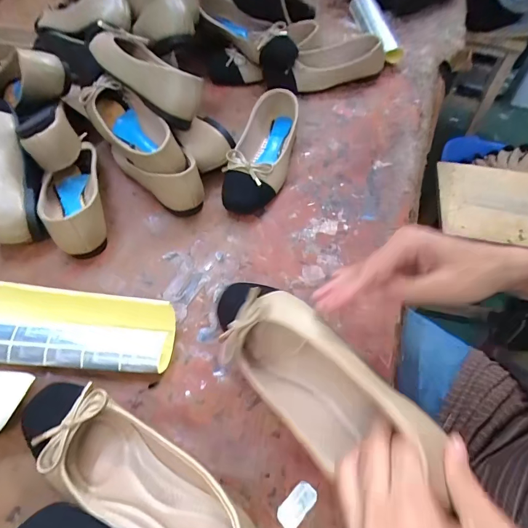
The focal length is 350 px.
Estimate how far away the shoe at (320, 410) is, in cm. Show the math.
Edges: (219, 299), (451, 510)
True size across the view: about 25.8 cm
Size in pixels = sqrt((451 - 219)^2 + (510 - 299)^2) = 314 px
Depth = focal length * true size / size in pixels = 350 * 25.8 / 314 = 28.8 cm
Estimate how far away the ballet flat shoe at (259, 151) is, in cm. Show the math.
Edges: (278, 88), (243, 214)
True size across the view: about 20.4 cm
Size in pixels = sqrt((278 - 243)^2 + (214 - 88)^2) = 131 px
Depth = focal length * true size / size in pixels = 350 * 20.4 / 131 = 54.5 cm
